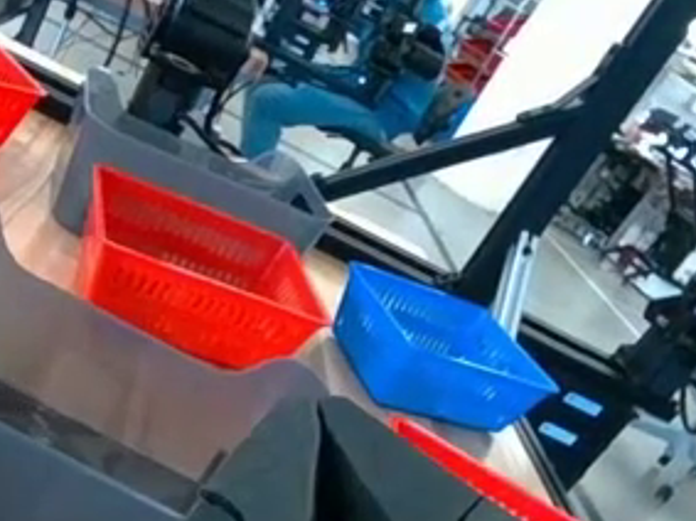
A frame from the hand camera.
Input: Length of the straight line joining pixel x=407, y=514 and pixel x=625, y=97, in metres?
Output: Close to 0.787 meters.
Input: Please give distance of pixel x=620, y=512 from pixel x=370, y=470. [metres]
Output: My estimate is 3.159 meters.
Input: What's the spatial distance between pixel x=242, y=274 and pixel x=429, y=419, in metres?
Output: I get 0.174 meters.
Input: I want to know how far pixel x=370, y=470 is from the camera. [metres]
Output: I'd say 0.081 meters.
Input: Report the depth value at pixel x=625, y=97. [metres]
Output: About 0.795 meters.
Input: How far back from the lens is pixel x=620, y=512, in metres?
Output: Around 2.952 meters.
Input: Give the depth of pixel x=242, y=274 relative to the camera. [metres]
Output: It's roughly 0.569 meters from the lens.
